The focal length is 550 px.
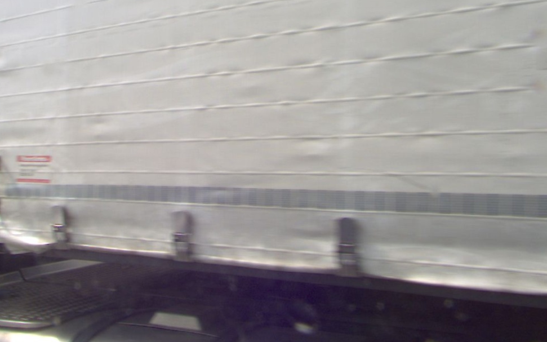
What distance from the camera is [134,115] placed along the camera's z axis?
186cm

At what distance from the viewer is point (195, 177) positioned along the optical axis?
66.2 inches

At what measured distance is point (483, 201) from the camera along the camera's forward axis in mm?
1539

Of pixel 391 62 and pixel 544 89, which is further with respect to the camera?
pixel 391 62

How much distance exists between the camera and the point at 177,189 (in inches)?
70.1

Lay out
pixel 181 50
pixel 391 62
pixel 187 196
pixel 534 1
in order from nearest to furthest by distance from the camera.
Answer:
pixel 534 1
pixel 391 62
pixel 181 50
pixel 187 196

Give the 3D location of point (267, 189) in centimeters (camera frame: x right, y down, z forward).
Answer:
(-2, 5, 165)

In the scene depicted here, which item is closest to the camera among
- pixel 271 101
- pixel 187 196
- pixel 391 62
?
pixel 391 62

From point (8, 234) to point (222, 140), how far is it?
4.71ft

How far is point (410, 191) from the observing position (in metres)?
1.47

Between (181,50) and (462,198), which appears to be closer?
(462,198)

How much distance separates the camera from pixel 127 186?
187 centimetres

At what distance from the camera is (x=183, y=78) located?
5.80ft

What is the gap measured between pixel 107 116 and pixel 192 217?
0.55 m

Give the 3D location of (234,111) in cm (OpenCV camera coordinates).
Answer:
(-11, -16, 159)

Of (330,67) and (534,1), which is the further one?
(330,67)

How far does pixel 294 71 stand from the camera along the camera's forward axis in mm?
1563

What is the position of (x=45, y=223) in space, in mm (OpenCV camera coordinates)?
(-872, 195, 2011)

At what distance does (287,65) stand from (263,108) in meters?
0.13

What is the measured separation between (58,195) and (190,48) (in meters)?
0.70

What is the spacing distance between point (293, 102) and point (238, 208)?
1.27 feet

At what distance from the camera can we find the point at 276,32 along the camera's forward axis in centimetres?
157

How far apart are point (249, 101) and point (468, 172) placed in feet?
2.00
